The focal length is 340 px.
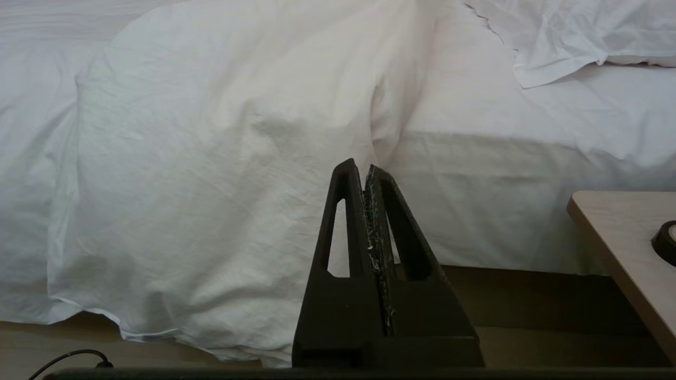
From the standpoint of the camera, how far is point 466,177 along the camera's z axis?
44.4cm

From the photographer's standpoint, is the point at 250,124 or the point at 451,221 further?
the point at 451,221

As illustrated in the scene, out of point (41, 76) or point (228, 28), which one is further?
point (41, 76)

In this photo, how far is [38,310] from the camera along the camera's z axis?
61.3 cm

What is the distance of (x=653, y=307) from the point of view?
0.278 m

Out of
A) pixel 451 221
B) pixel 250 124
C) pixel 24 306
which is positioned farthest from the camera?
pixel 24 306

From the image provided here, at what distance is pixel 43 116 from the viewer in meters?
0.499

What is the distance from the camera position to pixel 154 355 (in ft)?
2.484

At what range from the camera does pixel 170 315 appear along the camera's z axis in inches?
17.86

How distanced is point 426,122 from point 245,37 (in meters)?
0.252

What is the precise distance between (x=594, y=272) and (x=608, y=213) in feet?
0.721

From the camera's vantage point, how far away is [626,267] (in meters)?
0.309

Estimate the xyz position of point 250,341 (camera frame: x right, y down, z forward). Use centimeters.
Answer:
(-12.5, 21.3, 48.2)

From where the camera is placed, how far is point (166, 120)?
392 millimetres

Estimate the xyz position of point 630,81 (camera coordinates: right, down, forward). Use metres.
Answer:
(0.397, -0.150, 0.462)

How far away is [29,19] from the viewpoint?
81.9cm

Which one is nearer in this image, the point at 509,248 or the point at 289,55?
the point at 289,55

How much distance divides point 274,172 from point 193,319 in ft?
0.772

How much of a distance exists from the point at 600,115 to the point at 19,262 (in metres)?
0.872

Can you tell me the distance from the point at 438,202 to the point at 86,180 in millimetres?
436

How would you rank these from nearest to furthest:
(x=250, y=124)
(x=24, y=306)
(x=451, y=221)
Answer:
(x=250, y=124) → (x=451, y=221) → (x=24, y=306)

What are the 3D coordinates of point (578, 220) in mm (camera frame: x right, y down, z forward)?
(270, 33, 383)

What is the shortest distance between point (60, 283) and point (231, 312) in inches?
11.02
